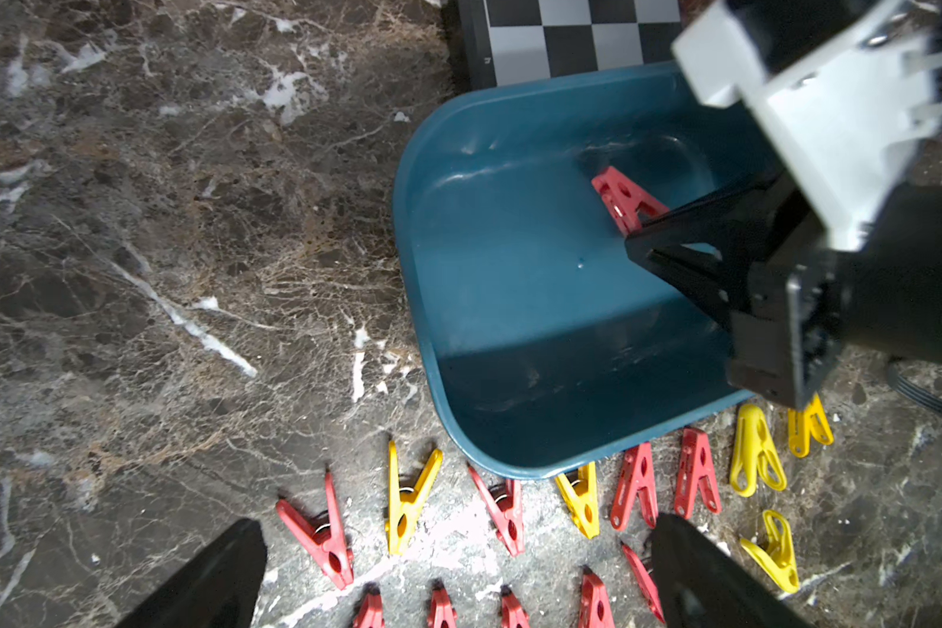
The red clothespin at <326, 546>, relative to the gripper: left side or right side? Tell me briefly.
Left, no doubt.
the 3d offset from hand to the checkered board at <551, 18> in hand frame
Tell me briefly.
56 millimetres right, 123 millimetres up and 206 millimetres forward to get there.
how much left or right till im lined up with the yellow clothespin at <405, 504>
Tell me briefly.
Looks like 26 millimetres left.
Quick check: fingertips to the red clothespin at <326, 546>, along the approach axis, how far? Tell me briefly.
Roughly 72 millimetres ahead of the tips.
How far past the fingertips, in the pointing direction, is the yellow clothespin at <405, 504>? Tell me briefly.
88 millimetres along the approach axis.
